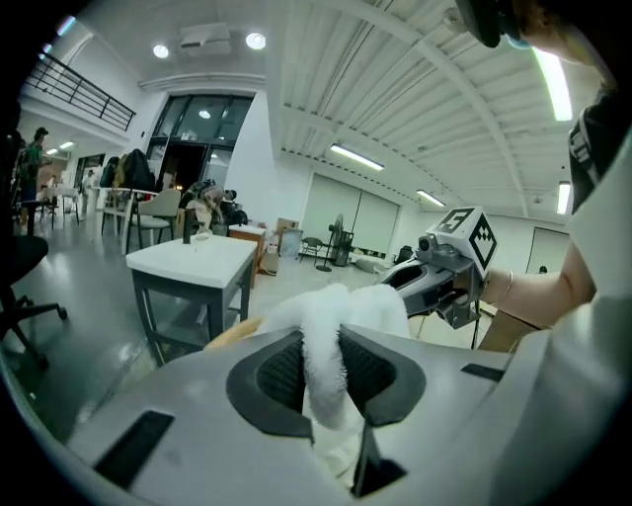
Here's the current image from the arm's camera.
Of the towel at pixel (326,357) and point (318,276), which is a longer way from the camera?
point (318,276)
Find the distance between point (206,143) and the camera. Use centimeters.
about 327.2 cm
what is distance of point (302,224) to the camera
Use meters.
about 4.494 m
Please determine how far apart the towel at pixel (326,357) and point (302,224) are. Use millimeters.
about 4537 mm
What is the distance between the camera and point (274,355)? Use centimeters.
about 6.5 cm
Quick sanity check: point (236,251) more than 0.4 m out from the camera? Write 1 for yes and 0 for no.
1
